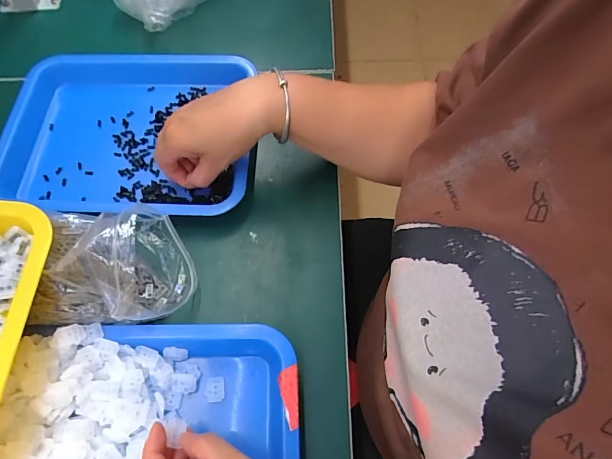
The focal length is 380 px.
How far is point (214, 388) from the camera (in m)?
0.342
